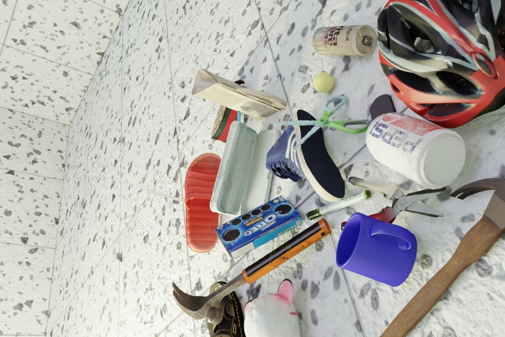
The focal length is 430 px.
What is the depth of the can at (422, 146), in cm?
58.6
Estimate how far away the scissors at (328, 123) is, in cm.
75.5
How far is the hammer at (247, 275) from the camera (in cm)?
76.9
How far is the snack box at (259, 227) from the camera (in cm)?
81.5
